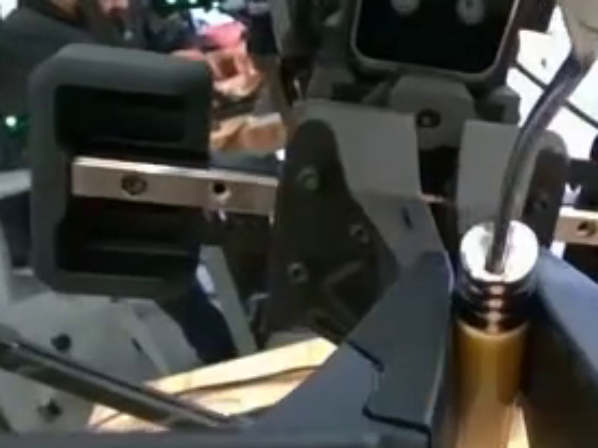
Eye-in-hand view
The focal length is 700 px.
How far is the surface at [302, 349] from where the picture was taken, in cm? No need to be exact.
I'd estimate 83 cm.
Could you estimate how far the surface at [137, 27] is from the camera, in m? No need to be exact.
Its depth is about 1.90 m.
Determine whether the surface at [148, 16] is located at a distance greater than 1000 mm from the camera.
yes
